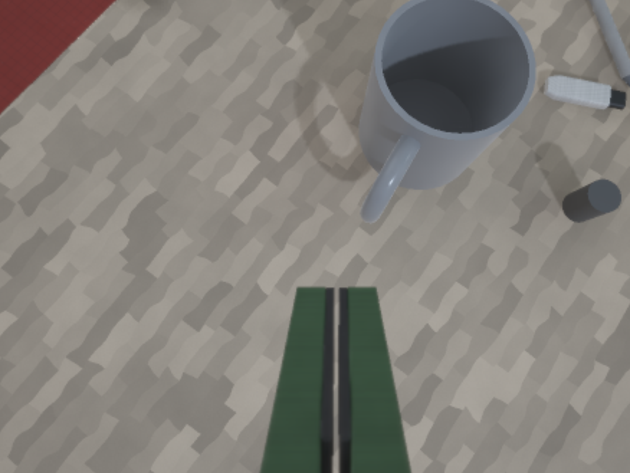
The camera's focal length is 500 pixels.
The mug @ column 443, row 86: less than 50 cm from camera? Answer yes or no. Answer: yes
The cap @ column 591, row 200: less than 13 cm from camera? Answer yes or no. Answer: no
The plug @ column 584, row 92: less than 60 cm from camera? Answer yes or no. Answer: yes
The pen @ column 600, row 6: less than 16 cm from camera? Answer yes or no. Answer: no
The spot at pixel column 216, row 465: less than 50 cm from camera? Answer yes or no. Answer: yes
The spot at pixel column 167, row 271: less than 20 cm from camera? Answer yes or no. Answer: no
